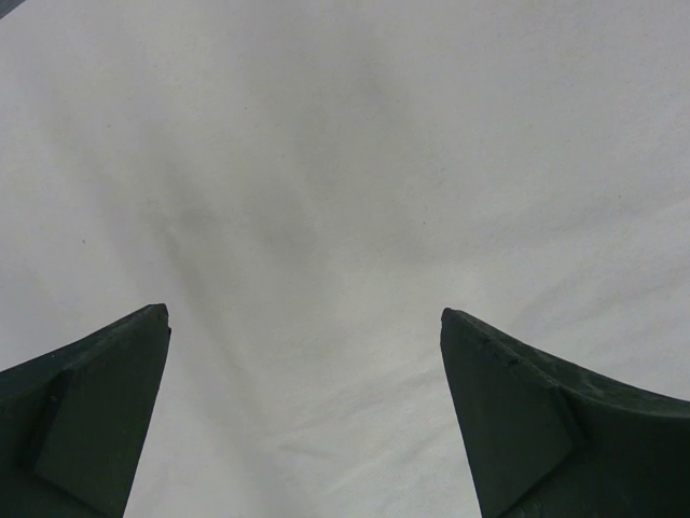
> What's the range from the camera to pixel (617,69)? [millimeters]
230 millimeters
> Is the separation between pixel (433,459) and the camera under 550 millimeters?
yep
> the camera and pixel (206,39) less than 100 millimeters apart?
nope
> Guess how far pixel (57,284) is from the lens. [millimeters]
288 millimeters
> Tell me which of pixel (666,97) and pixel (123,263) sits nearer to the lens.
pixel (666,97)
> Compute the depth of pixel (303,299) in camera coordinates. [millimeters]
270 millimeters
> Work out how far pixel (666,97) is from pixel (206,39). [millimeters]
232 millimeters
